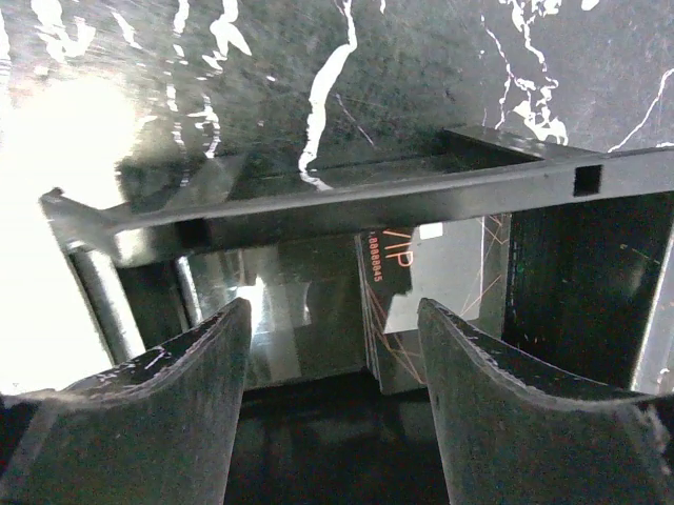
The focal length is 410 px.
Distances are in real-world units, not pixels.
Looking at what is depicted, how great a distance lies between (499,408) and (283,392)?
13.6cm

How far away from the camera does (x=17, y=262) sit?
0.530 feet

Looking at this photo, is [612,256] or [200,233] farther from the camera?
[612,256]

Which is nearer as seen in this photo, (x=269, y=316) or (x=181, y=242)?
(x=181, y=242)

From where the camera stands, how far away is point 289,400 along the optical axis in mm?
190

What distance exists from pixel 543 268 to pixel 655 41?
0.328ft

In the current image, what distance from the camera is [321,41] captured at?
0.478 ft

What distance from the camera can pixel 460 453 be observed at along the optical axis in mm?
100

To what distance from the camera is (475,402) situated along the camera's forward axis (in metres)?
0.089

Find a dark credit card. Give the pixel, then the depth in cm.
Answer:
(392, 276), 16.2 cm

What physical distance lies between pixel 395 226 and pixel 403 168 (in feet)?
0.198

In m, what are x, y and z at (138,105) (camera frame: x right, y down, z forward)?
(-0.072, -0.054, 0.146)

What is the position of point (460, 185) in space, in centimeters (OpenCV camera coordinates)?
(2.7, -1.6, 9.1)

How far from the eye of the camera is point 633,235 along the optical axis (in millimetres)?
118

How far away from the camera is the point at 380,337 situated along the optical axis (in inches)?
6.74

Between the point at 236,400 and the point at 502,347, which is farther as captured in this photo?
the point at 236,400

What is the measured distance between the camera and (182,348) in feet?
0.318

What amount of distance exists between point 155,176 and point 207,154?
0.022 meters
